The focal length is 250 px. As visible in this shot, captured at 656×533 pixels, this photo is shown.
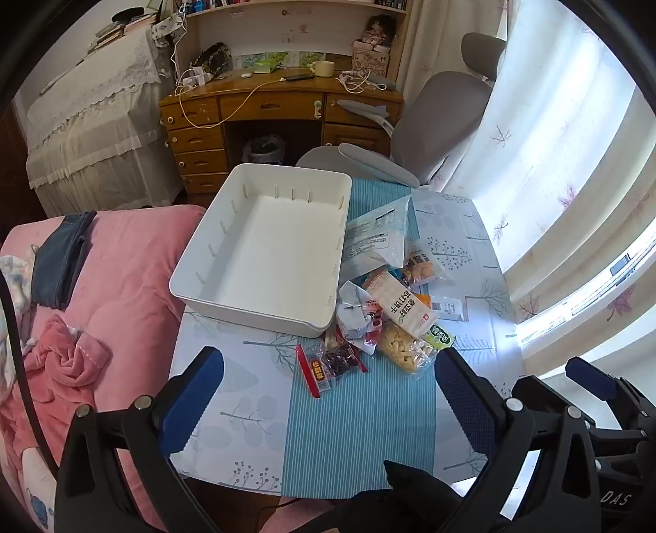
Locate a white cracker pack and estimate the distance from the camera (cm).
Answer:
(395, 301), 37.1 cm

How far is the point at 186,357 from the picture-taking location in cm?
34.7

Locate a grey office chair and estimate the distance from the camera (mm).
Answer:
(434, 115), 637 mm

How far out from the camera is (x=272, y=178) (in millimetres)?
493

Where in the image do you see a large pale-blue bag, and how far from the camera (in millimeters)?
(377, 238), 367 millimeters

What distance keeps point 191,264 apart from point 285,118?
0.924 meters

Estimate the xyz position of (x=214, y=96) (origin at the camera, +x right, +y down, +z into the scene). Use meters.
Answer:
(-0.501, -0.811, 0.828)

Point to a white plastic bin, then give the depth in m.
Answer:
[229,287], 0.416 m

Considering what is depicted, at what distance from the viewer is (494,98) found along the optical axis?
340 mm

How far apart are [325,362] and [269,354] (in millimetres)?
88

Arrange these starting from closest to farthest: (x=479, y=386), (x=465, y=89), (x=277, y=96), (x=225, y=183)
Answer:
(x=479, y=386)
(x=225, y=183)
(x=465, y=89)
(x=277, y=96)

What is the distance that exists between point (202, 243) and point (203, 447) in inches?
13.00

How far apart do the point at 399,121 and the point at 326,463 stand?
110.4 centimetres

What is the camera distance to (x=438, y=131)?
0.610 m

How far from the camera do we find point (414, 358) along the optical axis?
13.81 inches

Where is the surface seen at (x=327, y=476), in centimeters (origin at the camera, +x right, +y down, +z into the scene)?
(0.1, 27.8, 27.6)

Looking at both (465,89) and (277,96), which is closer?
(465,89)

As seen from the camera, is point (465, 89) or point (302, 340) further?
point (465, 89)

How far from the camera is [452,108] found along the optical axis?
0.549 metres

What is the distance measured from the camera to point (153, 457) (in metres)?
0.043

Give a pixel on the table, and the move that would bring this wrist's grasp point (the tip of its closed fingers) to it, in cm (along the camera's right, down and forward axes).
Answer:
[348,431], offset (3.2, 18.4, 18.3)

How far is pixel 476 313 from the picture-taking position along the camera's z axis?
1.404 feet

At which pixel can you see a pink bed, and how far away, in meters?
(115, 308), 0.495 meters
